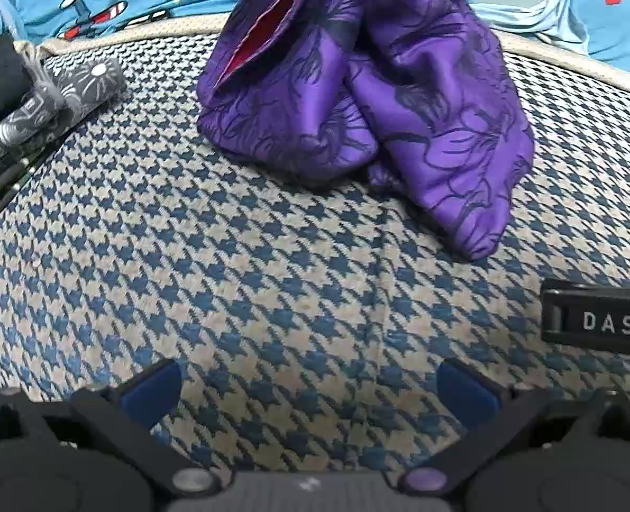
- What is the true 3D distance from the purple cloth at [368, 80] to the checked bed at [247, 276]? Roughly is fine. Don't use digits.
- fifteen centimetres
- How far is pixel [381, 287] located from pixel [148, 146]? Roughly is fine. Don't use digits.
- twenty-six centimetres
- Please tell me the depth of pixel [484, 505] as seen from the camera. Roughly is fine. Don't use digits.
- five centimetres
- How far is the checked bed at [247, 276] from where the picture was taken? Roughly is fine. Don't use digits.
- twenty-four centimetres
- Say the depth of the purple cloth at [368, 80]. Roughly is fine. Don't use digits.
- twenty-four centimetres
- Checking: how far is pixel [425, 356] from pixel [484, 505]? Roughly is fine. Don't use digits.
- sixteen centimetres
